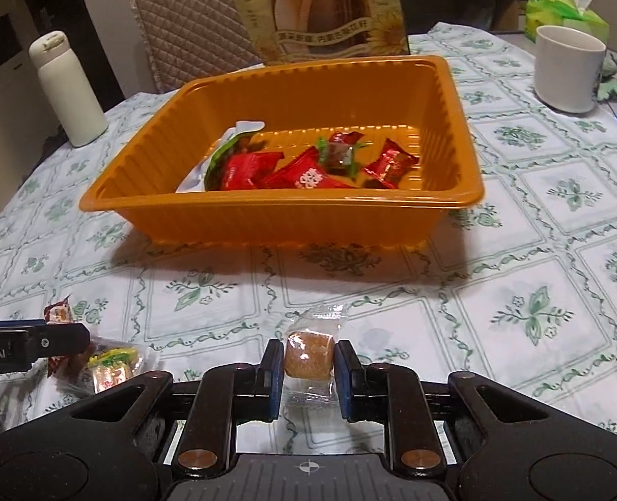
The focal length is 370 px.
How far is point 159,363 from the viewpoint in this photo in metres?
0.225

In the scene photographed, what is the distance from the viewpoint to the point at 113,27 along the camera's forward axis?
106.4cm

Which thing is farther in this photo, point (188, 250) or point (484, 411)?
point (188, 250)

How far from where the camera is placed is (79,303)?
274 millimetres

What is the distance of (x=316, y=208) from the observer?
22.3 centimetres

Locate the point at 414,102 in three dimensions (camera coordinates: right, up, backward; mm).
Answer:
(101, 141, -336)

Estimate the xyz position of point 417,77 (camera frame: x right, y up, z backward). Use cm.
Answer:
(10.1, 16.3, -32.1)

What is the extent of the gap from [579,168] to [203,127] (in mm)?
377

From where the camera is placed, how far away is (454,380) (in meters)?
0.084

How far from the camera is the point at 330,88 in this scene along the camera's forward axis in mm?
349

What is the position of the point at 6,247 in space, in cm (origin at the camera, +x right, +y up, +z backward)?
(-37.6, 0.6, -36.5)

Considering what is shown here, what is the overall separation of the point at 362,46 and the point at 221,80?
170mm

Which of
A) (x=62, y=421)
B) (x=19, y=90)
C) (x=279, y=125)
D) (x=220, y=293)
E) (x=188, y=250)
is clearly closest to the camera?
(x=62, y=421)

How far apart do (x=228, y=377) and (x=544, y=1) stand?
69.8 cm

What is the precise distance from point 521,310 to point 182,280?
0.761 feet

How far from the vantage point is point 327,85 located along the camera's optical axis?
34.7cm

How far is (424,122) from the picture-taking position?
325 millimetres

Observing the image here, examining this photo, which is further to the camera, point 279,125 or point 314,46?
point 314,46

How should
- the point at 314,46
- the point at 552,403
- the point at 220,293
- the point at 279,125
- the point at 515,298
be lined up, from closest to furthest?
1. the point at 552,403
2. the point at 515,298
3. the point at 220,293
4. the point at 279,125
5. the point at 314,46

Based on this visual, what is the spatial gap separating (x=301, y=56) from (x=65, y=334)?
15.80 inches

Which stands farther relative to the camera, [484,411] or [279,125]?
[279,125]

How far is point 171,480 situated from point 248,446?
145mm

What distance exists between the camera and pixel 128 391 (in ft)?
0.258
